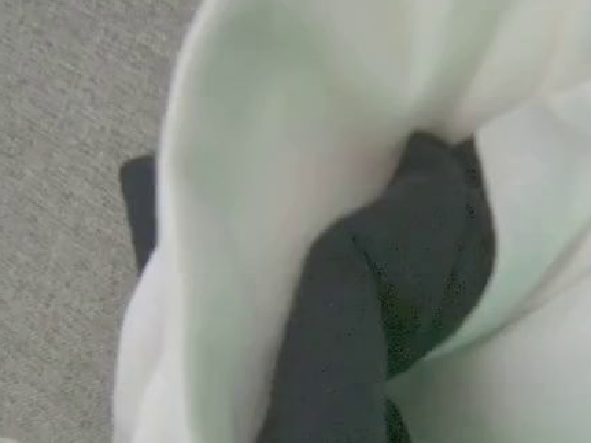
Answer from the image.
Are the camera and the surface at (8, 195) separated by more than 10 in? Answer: No.
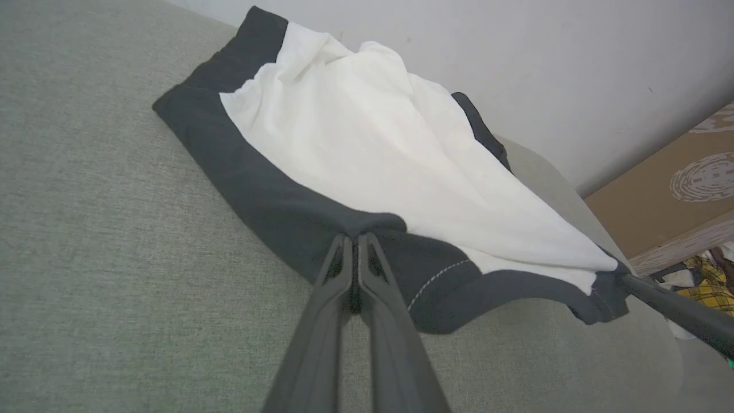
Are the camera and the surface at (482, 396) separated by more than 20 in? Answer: No.
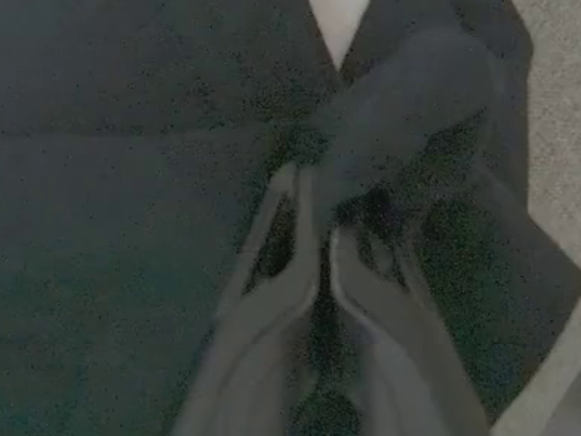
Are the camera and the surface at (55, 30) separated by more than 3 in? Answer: Yes.
